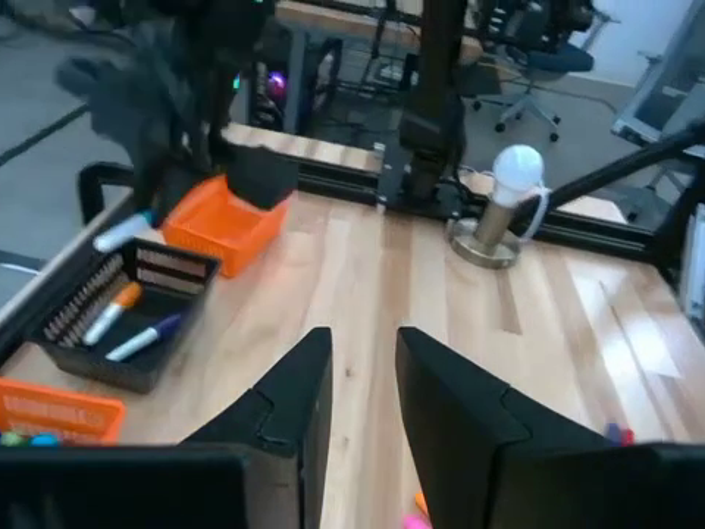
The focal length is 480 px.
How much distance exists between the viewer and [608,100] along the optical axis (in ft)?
14.387

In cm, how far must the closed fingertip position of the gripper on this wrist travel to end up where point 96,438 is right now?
31.8

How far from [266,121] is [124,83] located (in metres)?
2.350

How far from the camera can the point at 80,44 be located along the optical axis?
3.610 meters

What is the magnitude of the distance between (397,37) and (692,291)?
1.428 metres

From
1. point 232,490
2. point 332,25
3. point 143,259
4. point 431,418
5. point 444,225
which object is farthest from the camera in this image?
point 332,25

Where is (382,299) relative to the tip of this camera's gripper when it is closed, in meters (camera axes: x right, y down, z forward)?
(0.031, 0.020, 0.448)

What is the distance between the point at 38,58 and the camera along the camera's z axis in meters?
3.242

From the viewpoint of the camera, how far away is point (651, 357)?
56.0 cm

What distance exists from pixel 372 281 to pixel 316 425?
1.671 ft

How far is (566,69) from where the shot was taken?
2.990m

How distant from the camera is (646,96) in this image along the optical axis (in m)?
2.315

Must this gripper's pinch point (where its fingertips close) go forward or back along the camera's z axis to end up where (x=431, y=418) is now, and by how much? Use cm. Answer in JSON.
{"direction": "back", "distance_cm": 2.6}

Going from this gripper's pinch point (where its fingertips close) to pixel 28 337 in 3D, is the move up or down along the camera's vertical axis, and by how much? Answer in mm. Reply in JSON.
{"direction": "down", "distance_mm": 38}

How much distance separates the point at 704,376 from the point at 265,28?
584 mm

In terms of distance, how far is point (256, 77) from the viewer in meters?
2.476

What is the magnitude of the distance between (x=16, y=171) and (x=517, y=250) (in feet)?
7.733

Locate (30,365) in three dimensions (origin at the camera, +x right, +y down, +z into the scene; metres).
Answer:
(-0.286, 0.089, 0.401)

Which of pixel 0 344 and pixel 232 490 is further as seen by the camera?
pixel 0 344

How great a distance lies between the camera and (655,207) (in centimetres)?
257.7

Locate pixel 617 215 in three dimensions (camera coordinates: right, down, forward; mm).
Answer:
(435, -81, 806)

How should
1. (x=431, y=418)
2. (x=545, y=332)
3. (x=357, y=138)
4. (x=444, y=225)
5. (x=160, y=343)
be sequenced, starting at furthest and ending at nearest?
(x=357, y=138)
(x=444, y=225)
(x=545, y=332)
(x=160, y=343)
(x=431, y=418)

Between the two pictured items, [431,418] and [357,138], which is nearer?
[431,418]

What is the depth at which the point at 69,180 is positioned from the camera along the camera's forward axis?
2.147 m

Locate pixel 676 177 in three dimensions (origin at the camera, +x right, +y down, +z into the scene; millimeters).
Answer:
(1745, -472, 2658)

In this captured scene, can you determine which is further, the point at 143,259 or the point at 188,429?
the point at 143,259

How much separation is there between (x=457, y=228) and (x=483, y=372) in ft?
2.013
